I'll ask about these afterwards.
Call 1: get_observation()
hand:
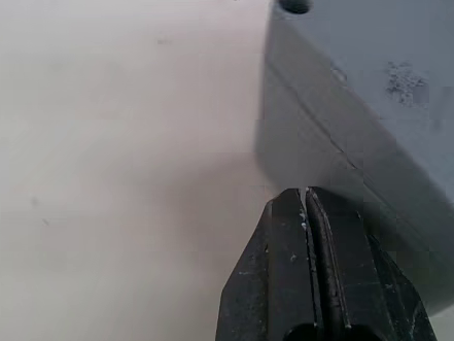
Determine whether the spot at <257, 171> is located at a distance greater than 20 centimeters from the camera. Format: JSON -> {"estimate": false}
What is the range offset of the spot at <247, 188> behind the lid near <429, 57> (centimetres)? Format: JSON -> {"estimate_cm": 4.1}
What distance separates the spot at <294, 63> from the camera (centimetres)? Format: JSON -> {"estimate_cm": 8.6}
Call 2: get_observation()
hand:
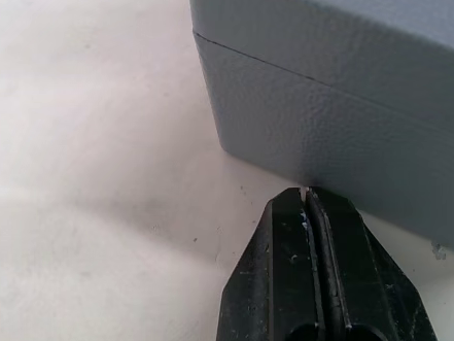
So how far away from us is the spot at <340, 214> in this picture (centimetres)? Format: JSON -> {"estimate_cm": 8.0}
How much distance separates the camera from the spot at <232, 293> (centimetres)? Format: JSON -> {"estimate_cm": 6.6}
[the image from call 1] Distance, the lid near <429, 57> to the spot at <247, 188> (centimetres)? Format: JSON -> {"estimate_cm": 6.1}
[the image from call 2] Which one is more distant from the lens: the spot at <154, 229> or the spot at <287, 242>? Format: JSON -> {"estimate": "spot at <154, 229>"}
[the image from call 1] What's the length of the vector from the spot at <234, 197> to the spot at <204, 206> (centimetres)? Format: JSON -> {"estimate_cm": 0.9}
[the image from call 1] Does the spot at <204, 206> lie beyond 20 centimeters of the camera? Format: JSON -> {"estimate": false}
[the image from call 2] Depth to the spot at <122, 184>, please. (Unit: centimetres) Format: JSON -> {"estimate_cm": 10.2}
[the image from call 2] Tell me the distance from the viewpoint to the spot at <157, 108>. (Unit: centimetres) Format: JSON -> {"estimate_cm": 11.2}
